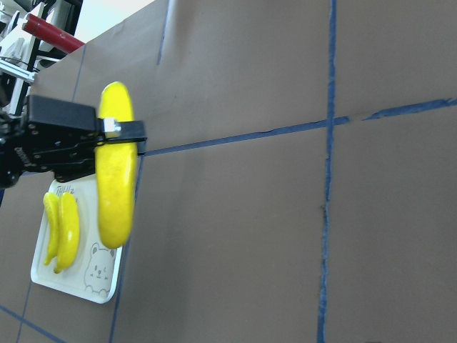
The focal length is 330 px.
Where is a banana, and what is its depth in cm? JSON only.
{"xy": [68, 218], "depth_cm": 75.9}
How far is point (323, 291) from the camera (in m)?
0.38
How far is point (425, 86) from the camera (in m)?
0.36
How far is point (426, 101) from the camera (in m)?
0.36
